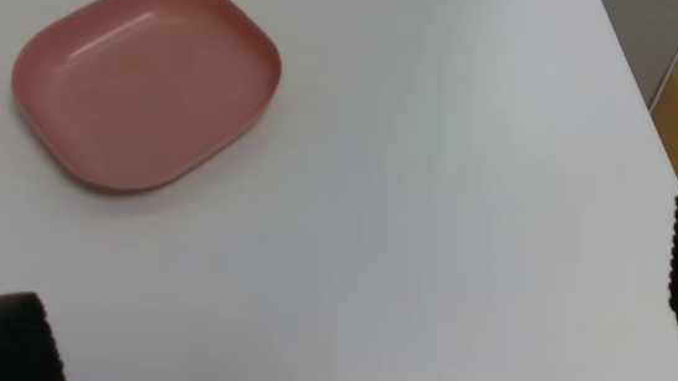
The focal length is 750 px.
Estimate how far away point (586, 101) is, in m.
0.476
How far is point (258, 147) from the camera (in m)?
0.444
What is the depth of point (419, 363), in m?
0.370
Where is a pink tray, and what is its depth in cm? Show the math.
Location: (147, 80)
Endpoints: (48, 145), (244, 14)
Size in the image = sqrt((244 - 48)^2 + (145 - 14)^2) = 236 px
Real size ≈ 14.0 cm
Depth = focal length * real size / size in the image = 750 * 14.0 / 236 = 44.5 cm
